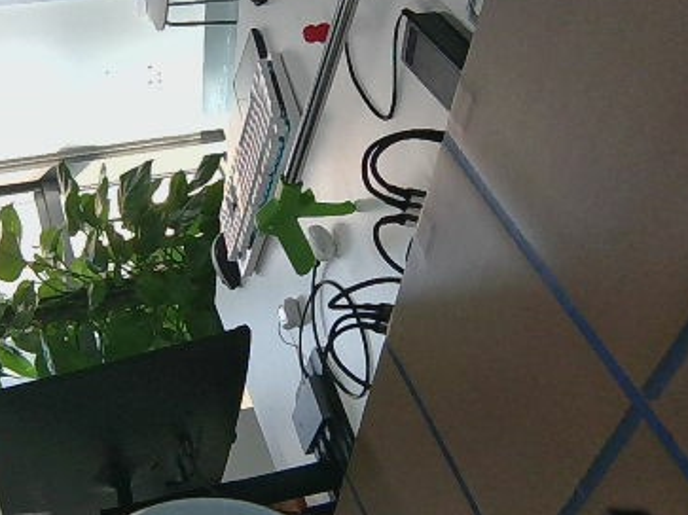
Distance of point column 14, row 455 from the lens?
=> About 39.9 in from the camera.
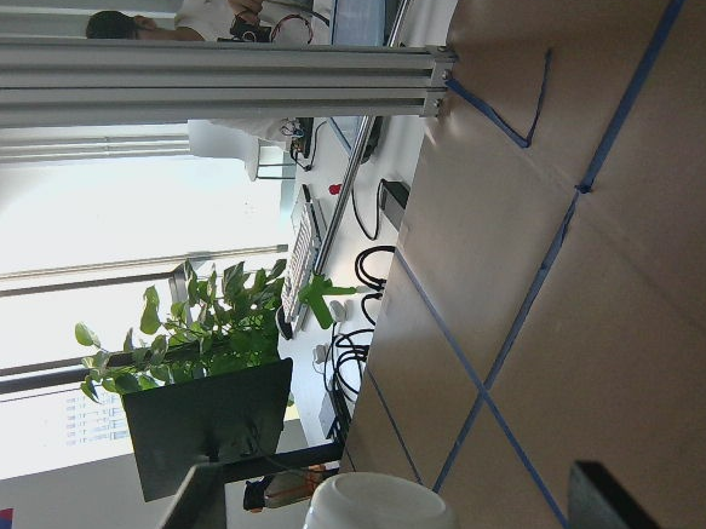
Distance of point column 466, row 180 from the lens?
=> About 22.6 in from the camera.
